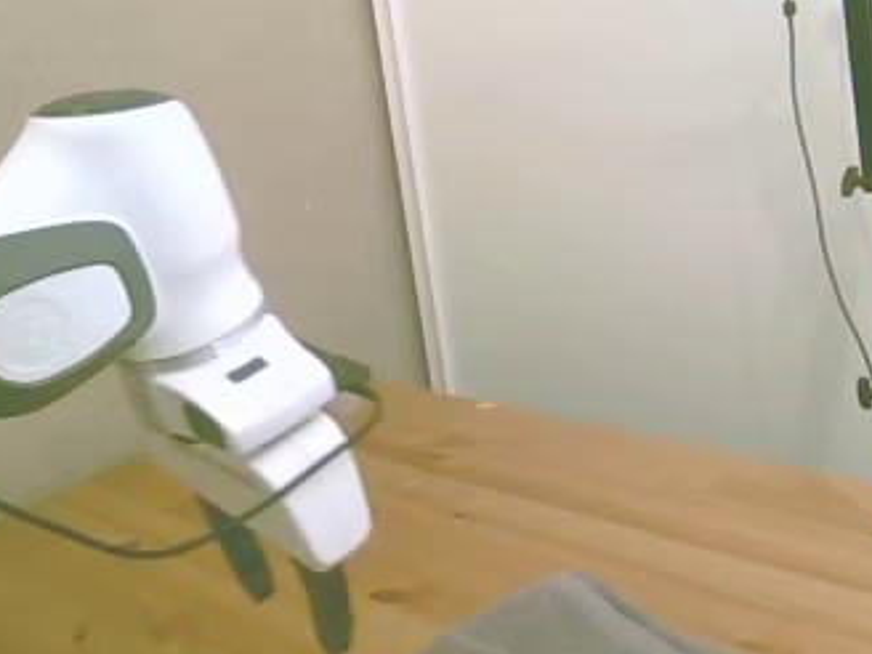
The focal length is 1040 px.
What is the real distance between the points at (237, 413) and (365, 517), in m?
0.086
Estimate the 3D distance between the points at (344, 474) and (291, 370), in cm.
5.9
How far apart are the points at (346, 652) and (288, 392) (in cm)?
18.6
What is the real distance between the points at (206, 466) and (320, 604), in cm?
10.4
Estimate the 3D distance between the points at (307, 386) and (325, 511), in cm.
6.2
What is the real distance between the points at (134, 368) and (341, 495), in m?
0.126
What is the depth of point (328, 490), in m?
0.517
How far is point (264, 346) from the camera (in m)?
0.542
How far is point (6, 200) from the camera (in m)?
0.467
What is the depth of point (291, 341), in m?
0.549
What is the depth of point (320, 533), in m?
0.515
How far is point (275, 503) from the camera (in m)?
0.540
